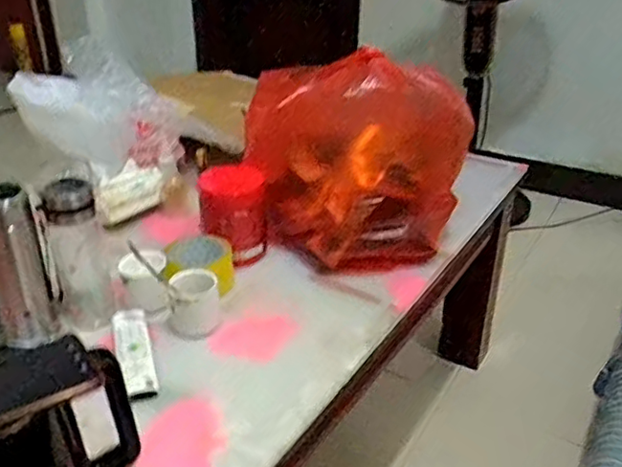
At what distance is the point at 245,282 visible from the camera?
93.5 centimetres

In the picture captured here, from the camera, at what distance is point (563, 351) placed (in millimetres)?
1552

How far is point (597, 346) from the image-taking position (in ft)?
4.851

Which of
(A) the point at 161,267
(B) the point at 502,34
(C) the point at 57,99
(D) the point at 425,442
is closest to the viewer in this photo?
(A) the point at 161,267

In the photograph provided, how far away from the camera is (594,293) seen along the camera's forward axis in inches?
54.92

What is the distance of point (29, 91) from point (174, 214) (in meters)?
0.358

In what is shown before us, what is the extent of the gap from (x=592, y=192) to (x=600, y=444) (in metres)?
1.758

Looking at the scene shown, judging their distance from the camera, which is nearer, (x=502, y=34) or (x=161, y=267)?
(x=161, y=267)

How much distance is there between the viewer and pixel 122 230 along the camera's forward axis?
3.620 feet

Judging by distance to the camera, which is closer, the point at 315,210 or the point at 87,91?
the point at 315,210

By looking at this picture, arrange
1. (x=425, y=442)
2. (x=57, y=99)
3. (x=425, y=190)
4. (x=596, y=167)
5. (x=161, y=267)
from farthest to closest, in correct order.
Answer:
(x=596, y=167), (x=425, y=442), (x=57, y=99), (x=425, y=190), (x=161, y=267)

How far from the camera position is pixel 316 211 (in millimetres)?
958

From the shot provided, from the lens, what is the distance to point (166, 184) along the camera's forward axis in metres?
1.125

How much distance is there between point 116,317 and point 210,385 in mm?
188

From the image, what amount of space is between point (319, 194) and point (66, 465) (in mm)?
531

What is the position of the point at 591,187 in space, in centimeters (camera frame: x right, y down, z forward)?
(103.4, -17.1, 229.6)

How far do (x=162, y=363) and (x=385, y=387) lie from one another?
883 millimetres

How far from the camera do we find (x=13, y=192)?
2.424ft

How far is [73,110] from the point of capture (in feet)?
3.724

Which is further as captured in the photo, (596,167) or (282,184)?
(596,167)

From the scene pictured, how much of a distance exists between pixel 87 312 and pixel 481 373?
0.981 m

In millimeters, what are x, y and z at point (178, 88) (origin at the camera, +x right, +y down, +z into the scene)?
(-355, -389, 1671)

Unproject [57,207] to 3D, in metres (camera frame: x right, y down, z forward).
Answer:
(-0.312, -0.032, 0.767)
